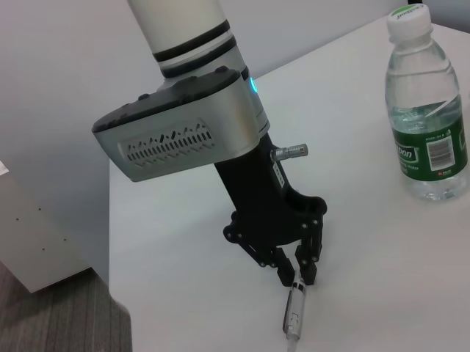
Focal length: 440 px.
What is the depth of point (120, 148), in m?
0.29
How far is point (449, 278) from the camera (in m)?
0.35
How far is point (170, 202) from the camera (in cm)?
60.0
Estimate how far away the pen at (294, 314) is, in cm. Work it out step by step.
True size ≈ 1.6 cm
Edge pixels: (284, 313), (303, 316)
Size in the image = √((303 - 284)² + (316 - 313)²) = 19 px
Depth = focal length · true size / size in the image = 440 · 1.6 / 19 = 37.1 cm
